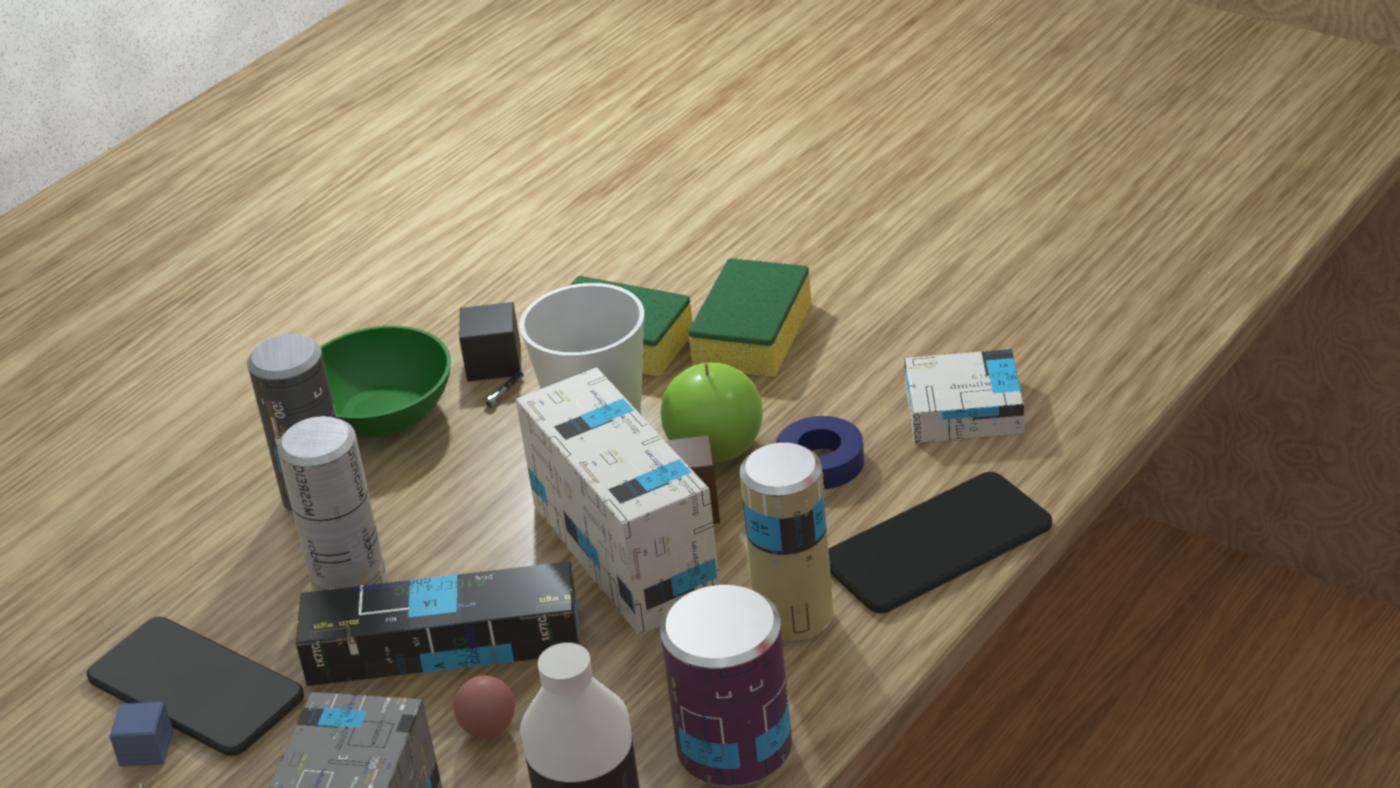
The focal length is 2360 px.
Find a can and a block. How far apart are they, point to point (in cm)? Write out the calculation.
Can: at (727, 685), depth ~ 142.1 cm
Block: at (141, 734), depth ~ 152.4 cm
Difference across the image ~ 38.0 cm
Depth difference = 152.4 - 142.1 = 10.3 cm
Total distance = sqrt(difference across the image**2 + depth difference**2) = sqrt(38.0**2 + 10.3**2) = 39.4 cm
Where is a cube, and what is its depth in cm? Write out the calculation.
Location: (490, 341)
Opposite edges: (485, 305), (494, 378)
Size in the image = sqrt((494 - 485)**2 + (378 - 305)**2) = 74 px
True size ~ 5.7 cm
Depth = focal length * true size / size in the image = 2360 * 5.7 / 74 = 181.8 cm
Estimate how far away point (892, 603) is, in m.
1.591
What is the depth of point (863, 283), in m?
1.914
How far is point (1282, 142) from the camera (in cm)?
202.7
